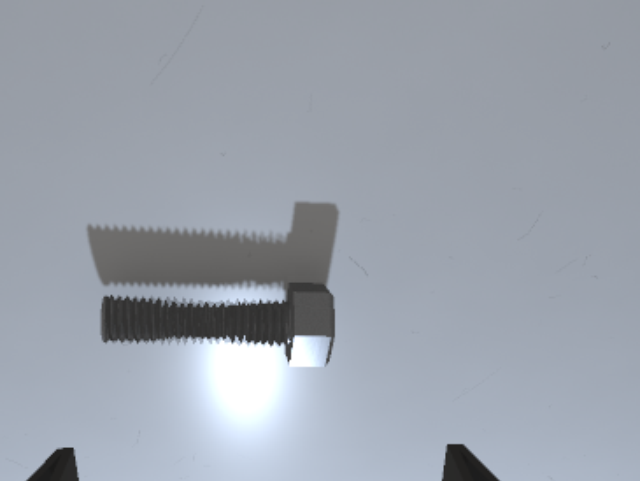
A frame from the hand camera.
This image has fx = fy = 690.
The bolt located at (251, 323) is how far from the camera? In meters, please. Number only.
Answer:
0.220
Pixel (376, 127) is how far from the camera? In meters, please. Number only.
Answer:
0.199
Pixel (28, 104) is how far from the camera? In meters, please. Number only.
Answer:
0.183
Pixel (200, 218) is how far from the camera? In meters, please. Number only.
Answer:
0.212
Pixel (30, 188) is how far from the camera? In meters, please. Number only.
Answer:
0.199
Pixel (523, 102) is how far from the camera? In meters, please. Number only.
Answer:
0.200
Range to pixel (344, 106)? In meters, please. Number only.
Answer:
0.194
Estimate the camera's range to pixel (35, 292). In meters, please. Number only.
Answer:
0.223
